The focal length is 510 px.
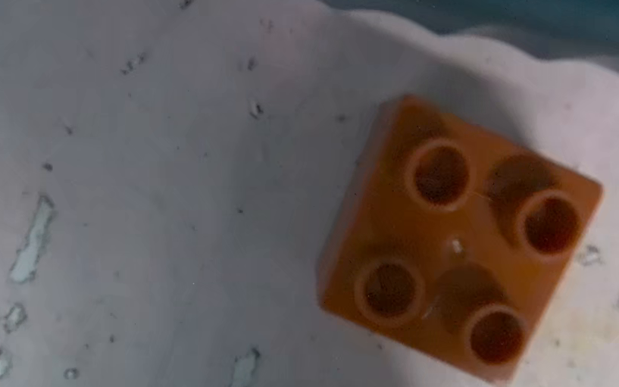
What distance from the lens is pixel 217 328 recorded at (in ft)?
0.310

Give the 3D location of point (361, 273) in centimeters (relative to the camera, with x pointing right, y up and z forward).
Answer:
(0.7, -1.1, 7.2)

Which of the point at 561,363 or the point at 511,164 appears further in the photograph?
the point at 561,363

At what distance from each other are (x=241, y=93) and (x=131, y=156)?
0.073 feet

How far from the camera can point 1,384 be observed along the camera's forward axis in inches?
3.80

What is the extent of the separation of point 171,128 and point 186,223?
16 millimetres

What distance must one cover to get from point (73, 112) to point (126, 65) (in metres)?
0.012

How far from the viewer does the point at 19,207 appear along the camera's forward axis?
0.303 ft

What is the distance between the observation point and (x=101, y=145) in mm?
91

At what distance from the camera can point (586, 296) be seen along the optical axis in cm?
9.3

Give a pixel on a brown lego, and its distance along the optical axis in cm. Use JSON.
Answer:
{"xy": [457, 236], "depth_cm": 7.3}

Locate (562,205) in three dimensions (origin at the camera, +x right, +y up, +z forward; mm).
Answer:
(35, -2, 71)

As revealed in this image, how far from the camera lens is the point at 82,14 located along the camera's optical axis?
0.088m

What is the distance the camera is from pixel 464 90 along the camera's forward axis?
0.088 metres

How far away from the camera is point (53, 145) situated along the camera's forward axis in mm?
91

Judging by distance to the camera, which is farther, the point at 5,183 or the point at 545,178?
the point at 5,183
